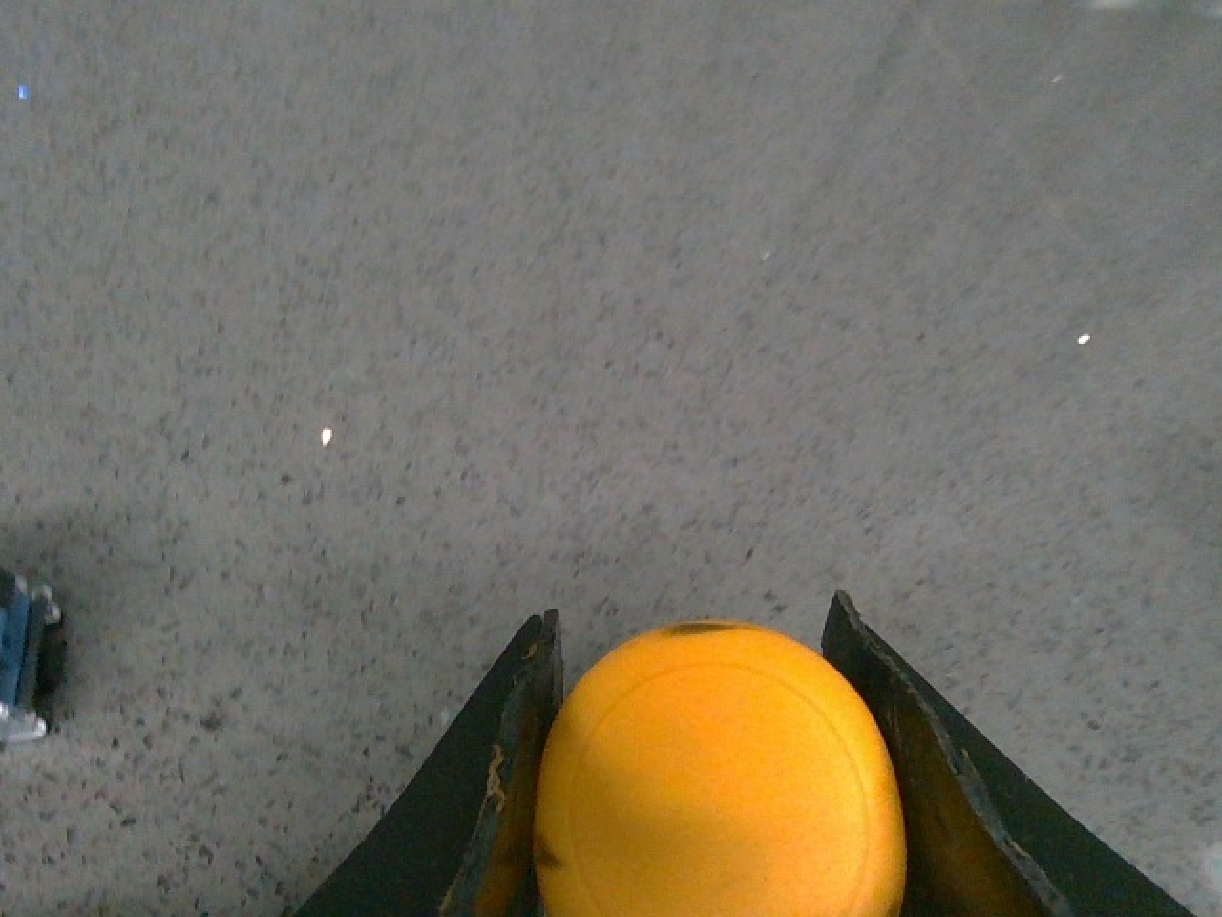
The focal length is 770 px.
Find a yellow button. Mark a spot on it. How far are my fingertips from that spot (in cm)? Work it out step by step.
Where the fingertips would meet: pixel (677, 630), depth ≈ 10.2 cm
Yellow button: pixel (718, 778), depth ≈ 7.4 cm
Forward = object depth - fingertip depth = 7.4 - 10.2 = -2.8 cm
Right of the fingertips ≈ 0.2 cm
Down from the fingertips ≈ 0.9 cm
Straight-line distance = sqrt(forward^2 + right^2 + down^2) = sqrt((-2.8)^2 + 0.2^2 + 0.9^2) = 2.9 cm
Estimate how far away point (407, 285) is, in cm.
25.5
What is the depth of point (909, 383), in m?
0.278
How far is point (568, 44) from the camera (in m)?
0.359
